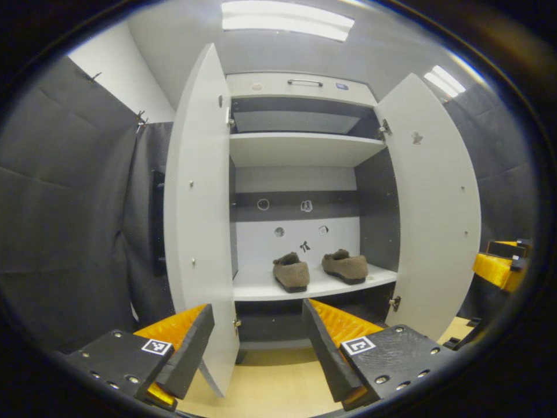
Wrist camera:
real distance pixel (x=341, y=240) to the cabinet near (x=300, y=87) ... 70.5 cm
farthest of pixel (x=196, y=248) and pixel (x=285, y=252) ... pixel (x=285, y=252)
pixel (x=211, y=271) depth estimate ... 27.1 cm
